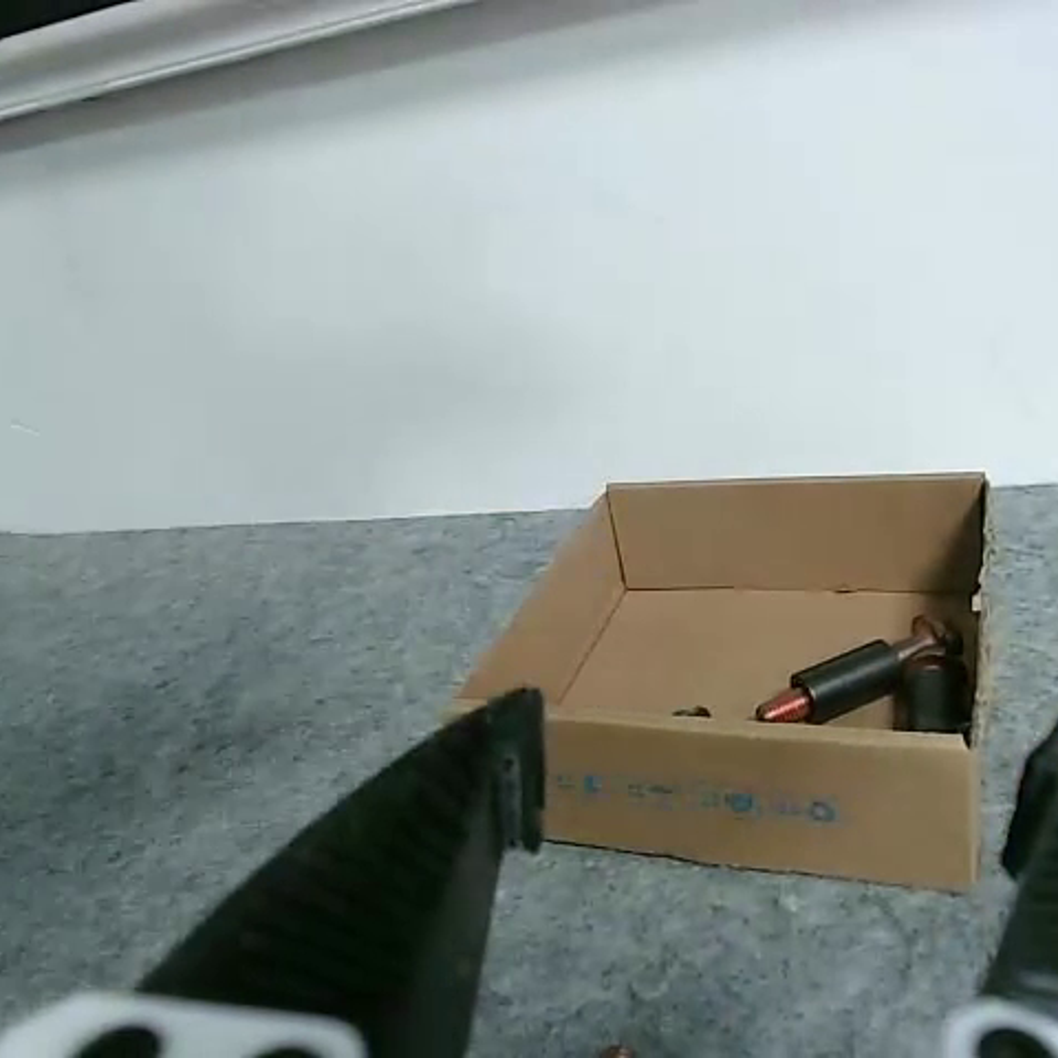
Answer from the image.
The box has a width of 17 cm.
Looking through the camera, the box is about 27 cm away.
